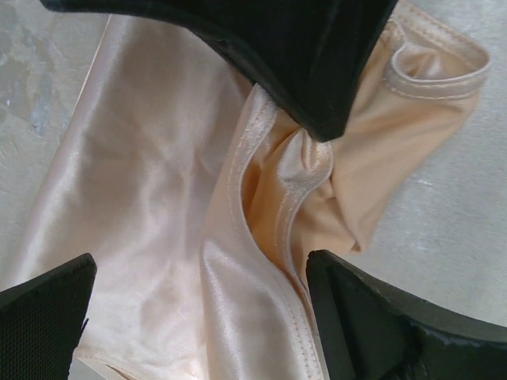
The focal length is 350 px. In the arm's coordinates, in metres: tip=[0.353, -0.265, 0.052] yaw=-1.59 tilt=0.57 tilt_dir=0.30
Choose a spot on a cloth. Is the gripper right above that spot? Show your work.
Cloth: at (196, 191)
Spot straight below the gripper: (208, 253)
Gap right in the picture: about -0.013 m
Gap up in the picture: about 0.019 m
Picture right, in the arm's axes = (cos(yaw), sin(yaw)) = (cos(-1.59), sin(-1.59)) = (-0.019, -1.000)
Picture up, in the arm's axes = (-sin(yaw), cos(yaw)) = (1.000, -0.019)
Move = gap right * picture right + gap up * picture up = -0.013 * (-0.019, -1.000) + 0.019 * (1.000, -0.019) = (0.019, 0.013) m
Goal = tip + move = (0.353, -0.265) + (0.019, 0.013) = (0.372, -0.252) m
Length of the move = sqrt(0.019^2 + 0.013^2) = 0.023 m
Lined up (within 0.02 m)? 0.023 >= 0.02, so no
